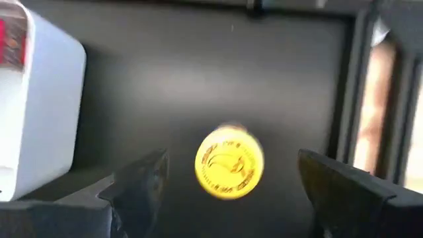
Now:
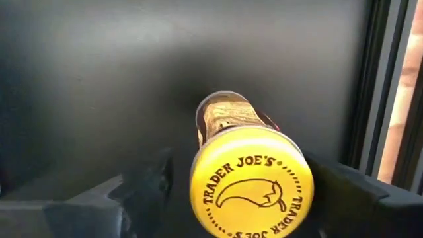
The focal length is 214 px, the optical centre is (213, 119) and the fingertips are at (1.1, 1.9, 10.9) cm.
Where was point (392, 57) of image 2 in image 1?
[351, 116]
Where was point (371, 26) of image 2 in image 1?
[340, 100]
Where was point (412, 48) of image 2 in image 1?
[371, 116]
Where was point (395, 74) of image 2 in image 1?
[356, 131]
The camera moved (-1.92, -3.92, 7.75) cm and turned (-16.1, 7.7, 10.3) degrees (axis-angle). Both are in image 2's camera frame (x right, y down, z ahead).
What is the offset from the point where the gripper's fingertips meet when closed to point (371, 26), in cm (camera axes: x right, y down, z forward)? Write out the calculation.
Match in image 1: (340, 100)
Lens distortion: small
With the camera's turn undone = (340, 100) rotated by (16.1, -7.7, -10.3) degrees = (301, 19)
Parallax in x = 301 - 371 = -70 px
Pixels from centre = 301 - 213 = 88 px
Depth = (focal length * move right - pixels from centre * move ahead) / parallax = (214 * (-1.92) - 88 * 7.75) / (-70) = (-410.88 - 682) / (-70) = -1092.88 / (-70) = 15.6 cm
Right of the camera = (x - centre x) * depth / focal length = (371 - 213) * 15.6 / 214 = 11.5 cm
Down from the camera = (y - centre y) * depth / focal length = (26 - 119) * 15.6 / 214 = -6.8 cm
Offset = (right, down, depth) - fingertips = (11.5, -6.8, 15.6) - (1.1, 1.9, 10.9) = (10.4, -8.7, 4.7) cm
Between the fingers? no
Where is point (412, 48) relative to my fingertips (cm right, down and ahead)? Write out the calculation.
Match in image 1: (371, 116)
Lens distortion: small
With the camera's turn undone = (371, 116) rotated by (16.1, -7.7, -10.3) degrees = (330, 31)
Parallax in x = 330 - 412 = -82 px
Pixels from centre = 330 - 213 = 117 px
Depth = (focal length * move right - pixels from centre * move ahead) / parallax = (214 * (-1.92) - 117 * 7.75) / (-82) = (-410.88 - 906.75) / (-82) = -1317.63 / (-82) = 16.1 cm
Right of the camera = (x - centre x) * depth / focal length = (412 - 213) * 16.1 / 214 = 15.0 cm
Down from the camera = (y - centre y) * depth / focal length = (48 - 119) * 16.1 / 214 = -5.3 cm
Offset = (right, down, depth) - fingertips = (15.0, -5.3, 16.1) - (1.1, 1.9, 10.9) = (13.9, -7.2, 5.2) cm
Between the fingers? no
